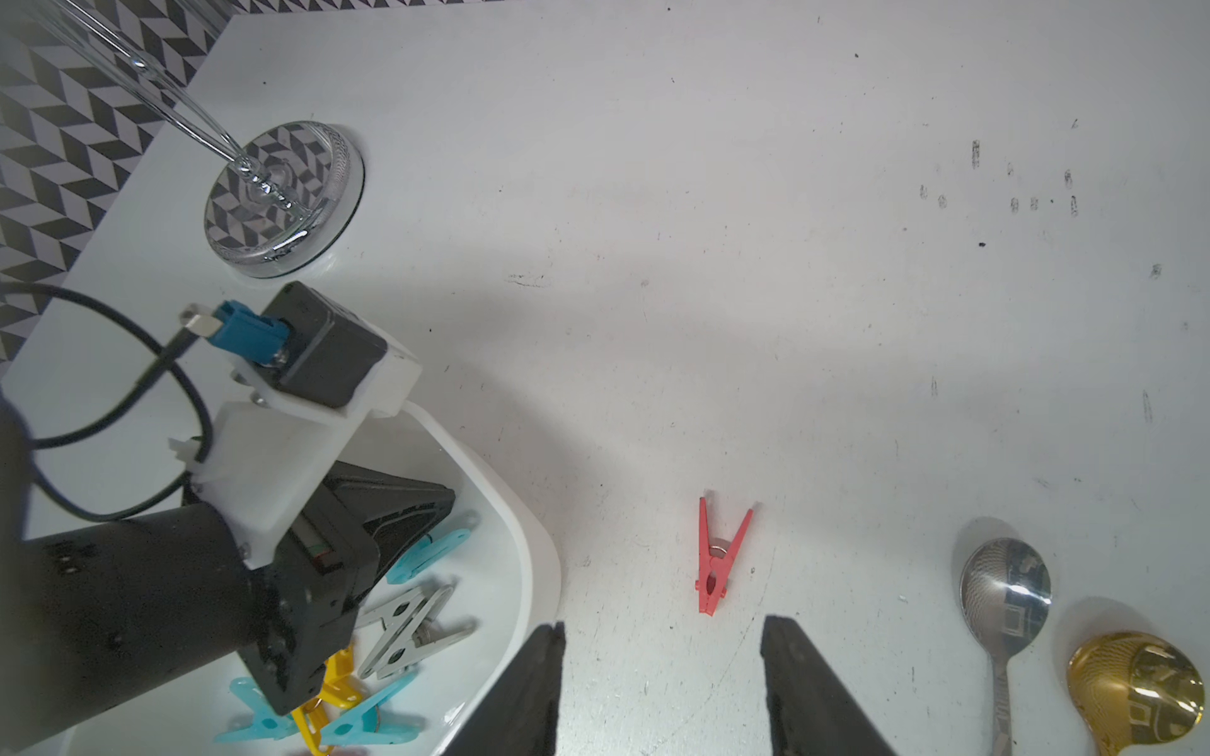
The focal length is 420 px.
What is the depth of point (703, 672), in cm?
21.6
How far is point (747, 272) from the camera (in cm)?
28.0
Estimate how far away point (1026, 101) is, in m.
0.285
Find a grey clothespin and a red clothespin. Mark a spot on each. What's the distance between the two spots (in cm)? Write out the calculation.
Grey clothespin: at (405, 644), depth ≈ 24.3 cm
Red clothespin: at (712, 565), depth ≈ 22.5 cm
Offset in the image plane ≈ 18.0 cm
Depth offset = 24.3 − 22.5 = 1.8 cm
Straight-line distance = √(offset in the image plane² + depth offset²) = √(18.0² + 1.8²) = 18.1 cm
